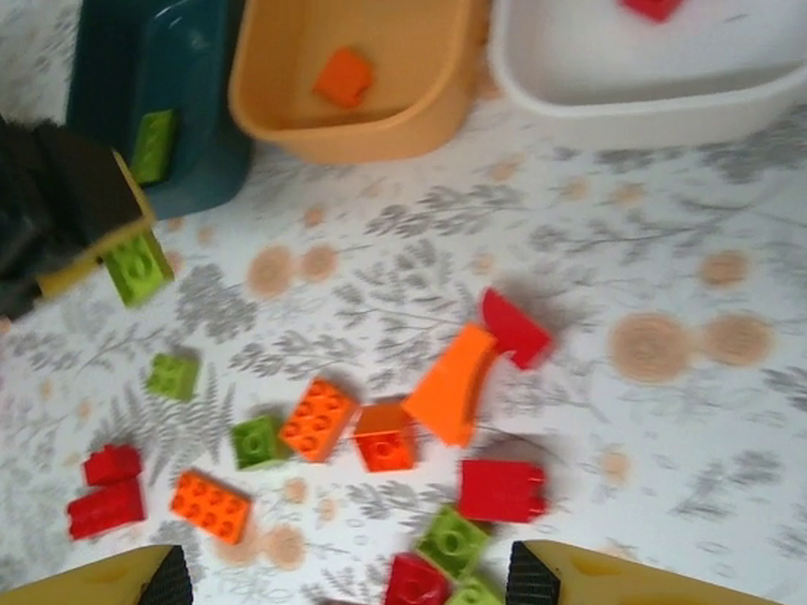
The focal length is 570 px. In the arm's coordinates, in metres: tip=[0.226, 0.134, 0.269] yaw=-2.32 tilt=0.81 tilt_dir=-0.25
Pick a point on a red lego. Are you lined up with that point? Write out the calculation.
Red lego: at (503, 491)
Going straight down, the gripper lands at: (556, 513)
Error right in the image: about -0.021 m
Error up in the image: about 0.012 m
Image right, in the arm's axes = (cos(yaw), sin(yaw)) = (cos(-2.32), sin(-2.32)) = (-0.681, -0.732)
Image up, in the arm's axes = (-sin(yaw), cos(yaw)) = (0.732, -0.681)
Move = error right * image right + error up * image up = -0.021 * (-0.681, -0.732) + 0.012 * (0.732, -0.681) = (0.023, 0.007) m
New position = tip + move = (0.226, 0.134) + (0.023, 0.007) = (0.249, 0.141) m
Length of the move = sqrt(0.023^2 + 0.007^2) = 0.024 m
Lined up (within 0.02 m)? 0.024 >= 0.02, so no
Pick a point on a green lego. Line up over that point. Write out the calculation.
Green lego: at (453, 542)
Going straight down, the gripper lands at: (556, 513)
Error right in the image: about -0.054 m
Error up in the image: about -0.015 m
Image right, in the arm's axes = (cos(yaw), sin(yaw)) = (cos(-2.32), sin(-2.32)) = (-0.681, -0.732)
Image up, in the arm's axes = (-sin(yaw), cos(yaw)) = (0.732, -0.681)
Move = error right * image right + error up * image up = -0.054 * (-0.681, -0.732) + (-0.015) * (0.732, -0.681) = (0.026, 0.050) m
New position = tip + move = (0.226, 0.134) + (0.026, 0.050) = (0.252, 0.184) m
Length of the move = sqrt(0.026^2 + 0.050^2) = 0.056 m
Lined up before moving (within 0.02 m)? 0.056 >= 0.02, so no
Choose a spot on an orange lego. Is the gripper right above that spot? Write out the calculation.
Orange lego: at (444, 402)
Going straight down, the gripper lands at: (556, 513)
Error right in the image: about -0.049 m
Error up in the image: about 0.062 m
Image right, in the arm's axes = (cos(yaw), sin(yaw)) = (cos(-2.32), sin(-2.32)) = (-0.681, -0.732)
Image up, in the arm's axes = (-sin(yaw), cos(yaw)) = (0.732, -0.681)
Move = error right * image right + error up * image up = -0.049 * (-0.681, -0.732) + 0.062 * (0.732, -0.681) = (0.079, -0.006) m
New position = tip + move = (0.226, 0.134) + (0.079, -0.006) = (0.305, 0.128) m
Length of the move = sqrt(0.079^2 + (-0.006)^2) = 0.079 m
Lined up (within 0.02 m)? 0.079 >= 0.02, so no
